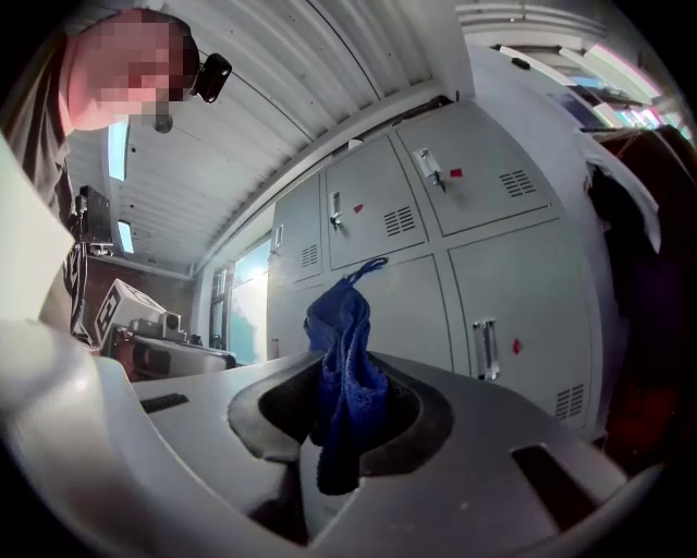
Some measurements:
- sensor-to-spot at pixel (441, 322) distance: 0.3 meters.
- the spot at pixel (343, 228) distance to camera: 0.5 meters.
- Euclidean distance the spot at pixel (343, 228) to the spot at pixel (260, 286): 2.1 meters.
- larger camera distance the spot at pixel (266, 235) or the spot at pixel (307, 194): The spot at pixel (266, 235).
